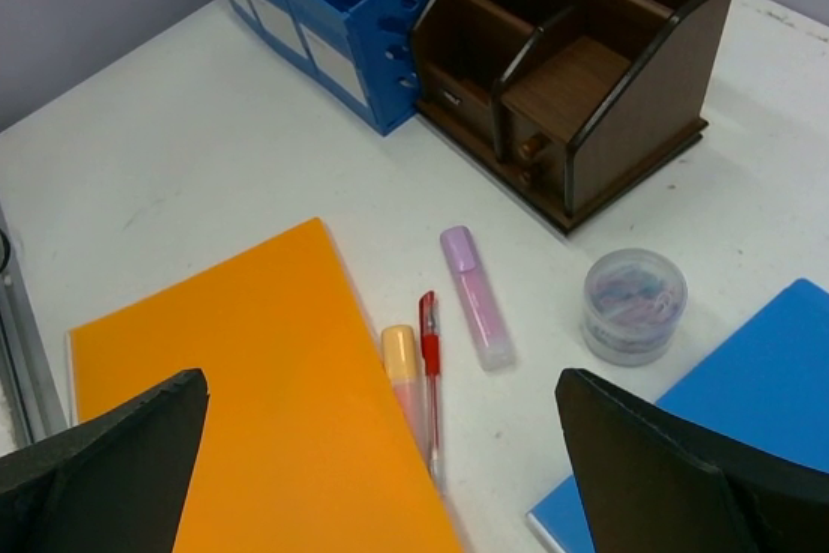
Horizontal move in the image needed to bring the orange highlighter seen at (398, 341) to the blue folder seen at (778, 388): right.
Horizontal move in the image needed to bring the thin orange cover seen at (317, 538) to the blue folder seen at (778, 388): right.
Carrying the blue folder seen at (778, 388) to the red pen seen at (428, 304) means a horizontal move to the left in the frame.
